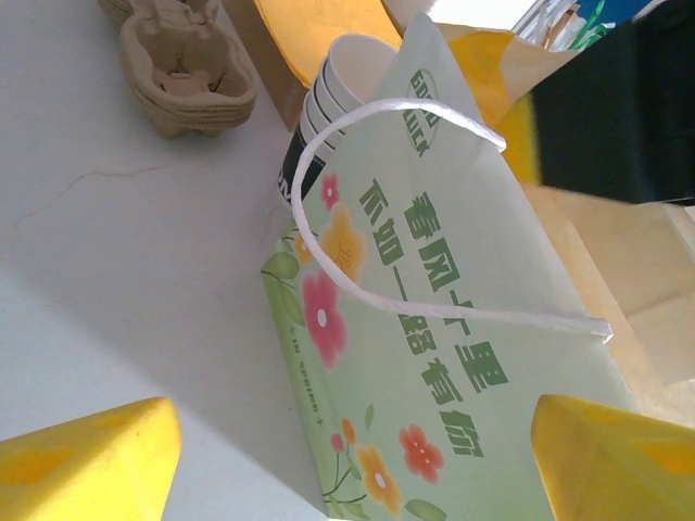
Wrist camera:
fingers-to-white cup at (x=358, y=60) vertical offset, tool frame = 69 millimeters up.
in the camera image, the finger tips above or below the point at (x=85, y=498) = Above.
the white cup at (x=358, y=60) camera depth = 319 millimeters.
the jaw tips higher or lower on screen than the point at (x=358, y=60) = Lower.
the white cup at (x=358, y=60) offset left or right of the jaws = 4 millimeters to the right.
